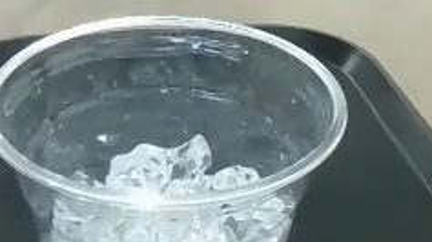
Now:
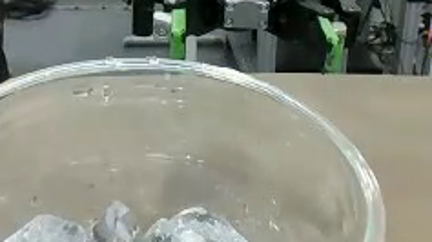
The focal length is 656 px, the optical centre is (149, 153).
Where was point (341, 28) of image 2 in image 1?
out of view
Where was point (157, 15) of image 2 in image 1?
out of view
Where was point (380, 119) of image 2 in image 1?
out of view
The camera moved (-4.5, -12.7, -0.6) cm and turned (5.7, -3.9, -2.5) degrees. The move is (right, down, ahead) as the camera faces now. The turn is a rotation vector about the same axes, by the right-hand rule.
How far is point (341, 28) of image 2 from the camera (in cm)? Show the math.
Same point in image 1: out of view, so can't triangulate
Depth by eye: about 40.3 cm
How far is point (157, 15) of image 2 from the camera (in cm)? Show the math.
Same point in image 1: out of view, so can't triangulate
Depth by eye: about 40.6 cm
